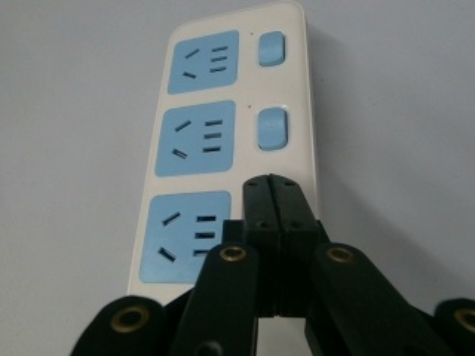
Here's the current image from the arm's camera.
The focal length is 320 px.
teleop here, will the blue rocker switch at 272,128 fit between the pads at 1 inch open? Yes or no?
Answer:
yes
